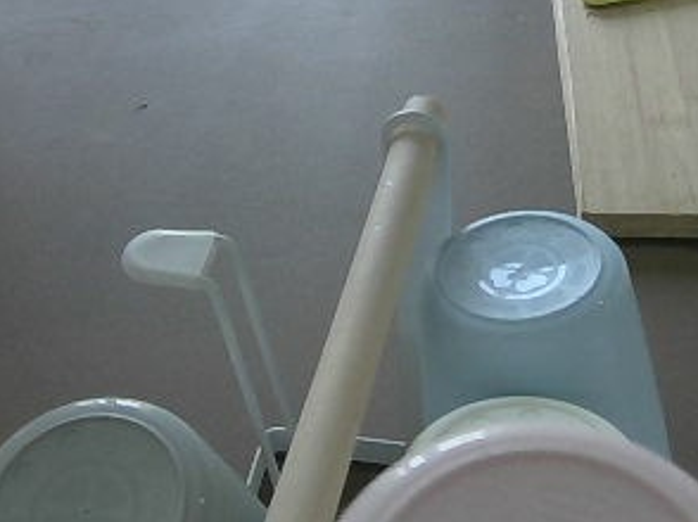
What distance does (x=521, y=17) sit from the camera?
0.670 meters

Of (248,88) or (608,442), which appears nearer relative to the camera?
(608,442)

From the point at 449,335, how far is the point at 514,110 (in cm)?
33.2

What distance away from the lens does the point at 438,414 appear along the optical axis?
0.313 meters

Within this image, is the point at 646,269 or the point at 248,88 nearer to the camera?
the point at 646,269

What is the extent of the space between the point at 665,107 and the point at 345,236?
187 mm

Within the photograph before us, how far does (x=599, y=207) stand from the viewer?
1.712ft

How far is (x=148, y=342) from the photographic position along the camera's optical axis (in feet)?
1.642

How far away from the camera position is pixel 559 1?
655 millimetres

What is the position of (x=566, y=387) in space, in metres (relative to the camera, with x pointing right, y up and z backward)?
(0.057, -0.033, -0.286)

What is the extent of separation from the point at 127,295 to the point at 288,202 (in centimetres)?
9.3

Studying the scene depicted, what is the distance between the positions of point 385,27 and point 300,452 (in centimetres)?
46.5

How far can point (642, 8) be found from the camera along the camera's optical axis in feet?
2.114

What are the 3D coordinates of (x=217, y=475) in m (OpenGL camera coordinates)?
(-0.031, -0.051, -0.270)

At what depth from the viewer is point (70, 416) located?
270mm

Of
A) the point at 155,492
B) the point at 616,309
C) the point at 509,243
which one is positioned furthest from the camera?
the point at 509,243

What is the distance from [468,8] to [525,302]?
431 mm

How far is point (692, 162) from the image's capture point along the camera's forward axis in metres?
0.540

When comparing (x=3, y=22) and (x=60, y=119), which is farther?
(x=3, y=22)

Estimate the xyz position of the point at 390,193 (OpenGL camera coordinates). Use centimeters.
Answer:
(1.2, 1.9, -30.6)

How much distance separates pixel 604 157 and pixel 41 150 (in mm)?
298

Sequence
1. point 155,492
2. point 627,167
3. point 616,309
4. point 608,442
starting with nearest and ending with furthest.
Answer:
point 608,442 < point 155,492 < point 616,309 < point 627,167

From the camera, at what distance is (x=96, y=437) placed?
0.873 feet
